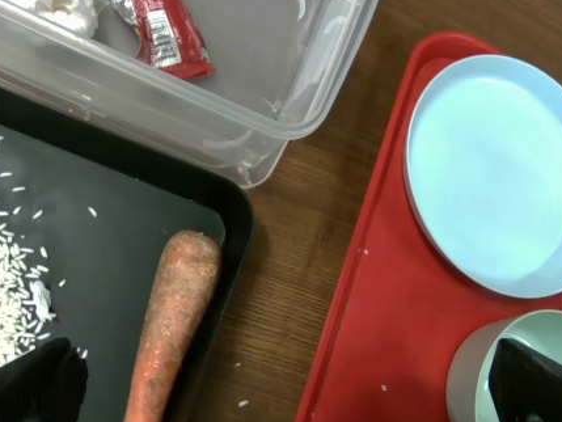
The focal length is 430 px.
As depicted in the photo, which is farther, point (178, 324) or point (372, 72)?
point (372, 72)

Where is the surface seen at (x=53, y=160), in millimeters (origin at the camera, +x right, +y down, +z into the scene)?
(-134, -30, 250)

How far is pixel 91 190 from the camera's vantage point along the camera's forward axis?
0.253m

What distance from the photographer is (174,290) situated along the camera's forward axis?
0.228 m

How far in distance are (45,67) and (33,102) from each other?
2.1 centimetres

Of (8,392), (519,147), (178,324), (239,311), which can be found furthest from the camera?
(519,147)

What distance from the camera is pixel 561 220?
0.337 meters

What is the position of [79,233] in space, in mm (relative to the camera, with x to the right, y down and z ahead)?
(-116, 13, 246)

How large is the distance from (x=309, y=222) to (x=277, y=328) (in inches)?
2.85

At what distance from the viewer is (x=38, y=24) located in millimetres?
170

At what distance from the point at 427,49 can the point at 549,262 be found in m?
0.189

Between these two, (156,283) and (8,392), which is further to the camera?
(156,283)

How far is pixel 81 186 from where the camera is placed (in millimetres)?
252

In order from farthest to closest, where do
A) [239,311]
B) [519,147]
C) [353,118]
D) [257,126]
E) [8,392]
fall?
[519,147]
[353,118]
[239,311]
[257,126]
[8,392]

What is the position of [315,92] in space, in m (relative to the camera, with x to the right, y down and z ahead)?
(0.016, -0.055, 0.197)

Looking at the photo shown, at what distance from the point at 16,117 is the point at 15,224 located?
0.198 ft

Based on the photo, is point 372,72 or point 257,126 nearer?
point 257,126

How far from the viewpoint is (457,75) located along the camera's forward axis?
1.079 feet

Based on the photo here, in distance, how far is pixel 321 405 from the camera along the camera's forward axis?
0.264 m

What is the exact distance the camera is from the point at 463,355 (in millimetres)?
285

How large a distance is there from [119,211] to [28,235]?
5.0 cm

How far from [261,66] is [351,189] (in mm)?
107

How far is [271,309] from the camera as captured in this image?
0.269 m
